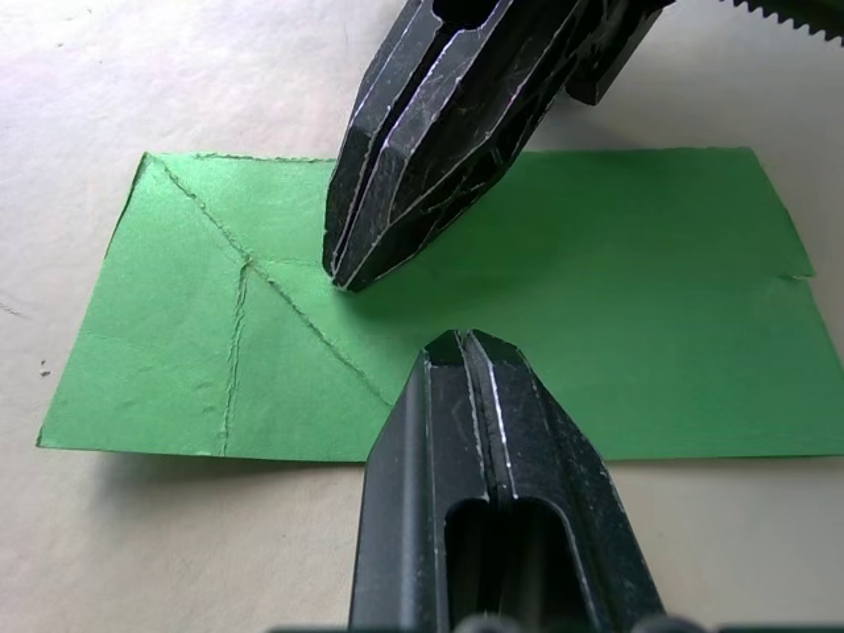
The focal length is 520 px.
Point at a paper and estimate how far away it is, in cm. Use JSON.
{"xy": [253, 348], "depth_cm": 9.9}
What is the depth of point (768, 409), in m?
0.098
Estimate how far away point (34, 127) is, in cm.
13.0
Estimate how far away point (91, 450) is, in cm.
9.0
